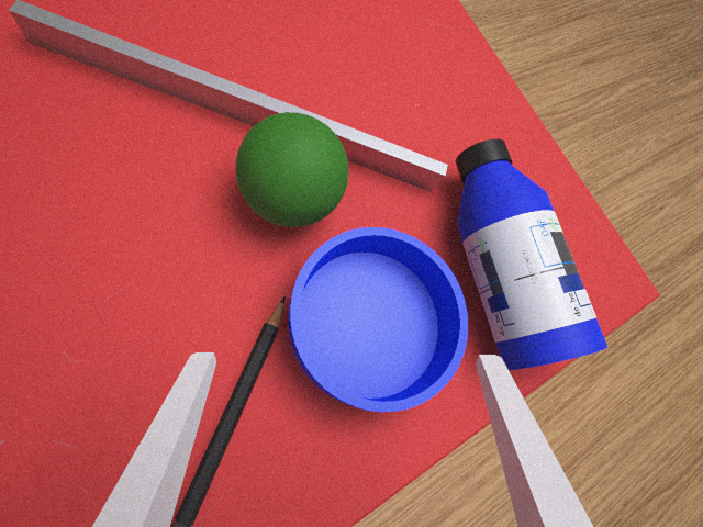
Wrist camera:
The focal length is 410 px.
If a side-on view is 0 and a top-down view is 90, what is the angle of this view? about 67°
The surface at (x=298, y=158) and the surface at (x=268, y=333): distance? about 9cm
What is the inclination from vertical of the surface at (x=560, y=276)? about 89°
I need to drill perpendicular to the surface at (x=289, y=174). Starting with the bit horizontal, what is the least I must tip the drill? about 55°
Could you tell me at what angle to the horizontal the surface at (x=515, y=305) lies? about 59°
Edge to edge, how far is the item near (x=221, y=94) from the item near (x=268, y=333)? about 9cm
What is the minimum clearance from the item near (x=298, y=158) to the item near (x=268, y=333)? about 4cm
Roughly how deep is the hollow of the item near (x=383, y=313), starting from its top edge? about 2cm
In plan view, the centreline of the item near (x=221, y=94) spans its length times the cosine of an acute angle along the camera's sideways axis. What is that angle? about 15°
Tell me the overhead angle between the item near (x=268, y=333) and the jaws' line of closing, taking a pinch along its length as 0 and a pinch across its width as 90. about 70°
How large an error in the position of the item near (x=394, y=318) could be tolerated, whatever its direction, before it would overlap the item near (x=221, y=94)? about 5cm
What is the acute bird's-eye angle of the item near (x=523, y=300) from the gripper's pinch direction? about 75°
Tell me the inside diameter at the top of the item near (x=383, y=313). about 8cm
